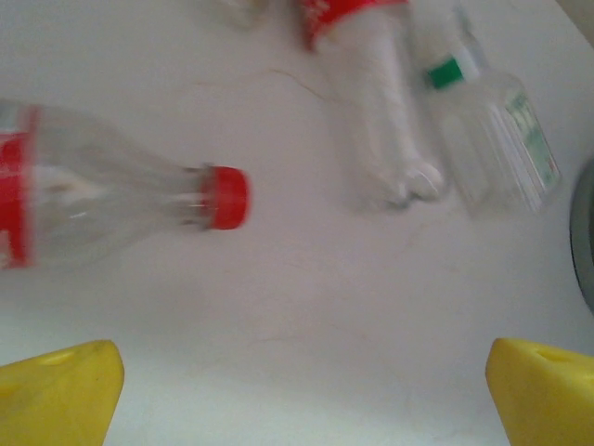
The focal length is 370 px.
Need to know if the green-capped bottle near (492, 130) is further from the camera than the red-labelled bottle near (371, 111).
Yes.

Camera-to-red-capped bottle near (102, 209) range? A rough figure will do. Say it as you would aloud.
Thirteen centimetres.

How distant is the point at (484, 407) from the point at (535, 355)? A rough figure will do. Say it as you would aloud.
Twenty-eight centimetres.

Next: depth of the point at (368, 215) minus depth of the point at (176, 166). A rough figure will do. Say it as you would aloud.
Six centimetres.

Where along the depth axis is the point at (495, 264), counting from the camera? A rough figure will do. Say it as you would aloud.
Thirty-three centimetres.

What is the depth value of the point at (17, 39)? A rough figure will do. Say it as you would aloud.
Seventeen centimetres.

